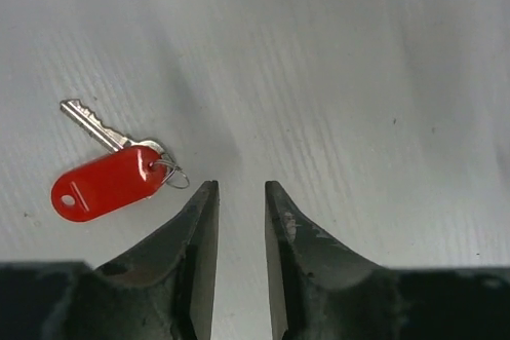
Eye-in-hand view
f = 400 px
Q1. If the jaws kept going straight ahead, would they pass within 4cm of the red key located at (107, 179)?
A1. no

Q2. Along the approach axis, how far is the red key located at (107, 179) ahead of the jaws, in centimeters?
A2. 1cm

